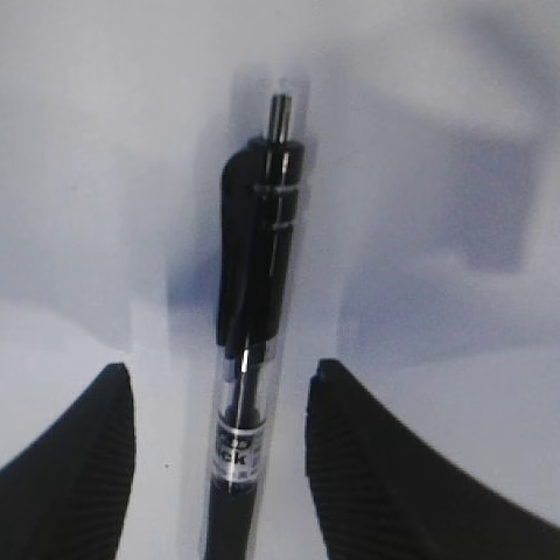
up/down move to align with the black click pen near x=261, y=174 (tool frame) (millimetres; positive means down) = -42
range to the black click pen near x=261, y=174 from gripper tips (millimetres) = 44
